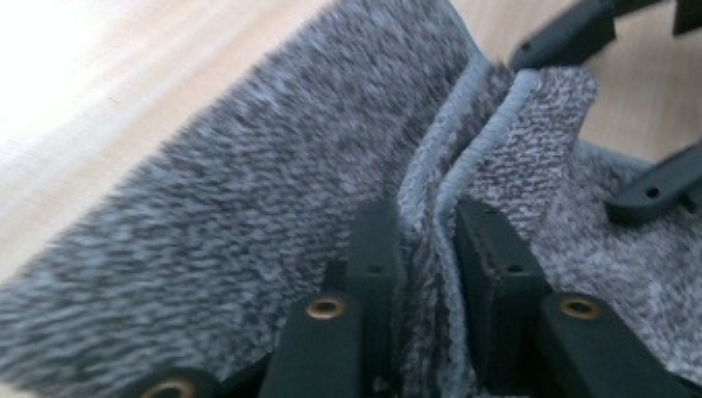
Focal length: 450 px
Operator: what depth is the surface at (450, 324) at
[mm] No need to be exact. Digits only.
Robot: 89
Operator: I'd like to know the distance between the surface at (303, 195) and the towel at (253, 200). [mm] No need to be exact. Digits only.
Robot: 11
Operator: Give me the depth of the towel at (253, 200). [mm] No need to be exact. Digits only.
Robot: 95
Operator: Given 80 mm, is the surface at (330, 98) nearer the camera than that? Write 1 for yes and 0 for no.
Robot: 0
